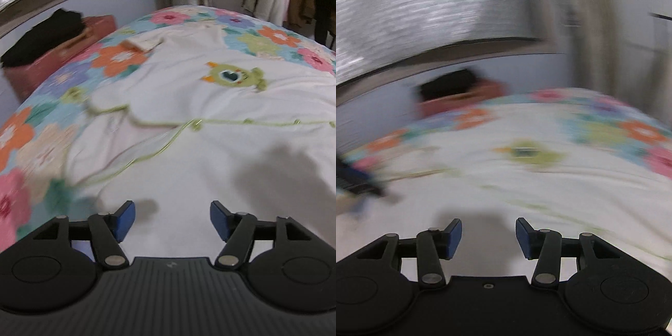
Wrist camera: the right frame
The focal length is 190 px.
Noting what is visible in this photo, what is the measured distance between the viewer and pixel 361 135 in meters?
0.941

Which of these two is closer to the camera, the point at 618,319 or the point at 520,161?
the point at 618,319

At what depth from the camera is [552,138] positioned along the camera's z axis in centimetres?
50.8

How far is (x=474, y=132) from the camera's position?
1.787ft

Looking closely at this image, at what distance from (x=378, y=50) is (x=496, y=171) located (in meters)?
0.966

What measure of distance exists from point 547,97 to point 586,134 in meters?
0.356

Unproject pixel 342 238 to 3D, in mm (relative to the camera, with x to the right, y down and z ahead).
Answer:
(-354, 152, 295)

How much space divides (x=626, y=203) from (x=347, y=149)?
1.376 m

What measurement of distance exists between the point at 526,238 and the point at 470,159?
0.367m

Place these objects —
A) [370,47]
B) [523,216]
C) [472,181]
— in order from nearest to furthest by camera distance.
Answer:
[523,216] → [472,181] → [370,47]

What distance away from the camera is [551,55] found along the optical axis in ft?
3.855

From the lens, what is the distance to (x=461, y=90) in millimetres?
804

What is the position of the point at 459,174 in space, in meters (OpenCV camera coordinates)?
(-0.096, 0.013, 0.413)

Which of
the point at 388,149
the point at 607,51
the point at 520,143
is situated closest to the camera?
the point at 520,143

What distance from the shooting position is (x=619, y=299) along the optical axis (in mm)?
41

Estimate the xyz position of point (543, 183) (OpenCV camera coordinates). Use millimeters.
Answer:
(77, 30, 370)

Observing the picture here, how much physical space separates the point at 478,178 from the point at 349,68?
99.8 cm

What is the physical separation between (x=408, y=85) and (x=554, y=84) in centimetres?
99.0

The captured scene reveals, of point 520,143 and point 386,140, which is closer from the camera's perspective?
point 520,143

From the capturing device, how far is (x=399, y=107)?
96.8cm

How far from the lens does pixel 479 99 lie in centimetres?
85.5

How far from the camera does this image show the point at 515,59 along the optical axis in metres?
1.099

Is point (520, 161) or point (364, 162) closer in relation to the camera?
point (520, 161)
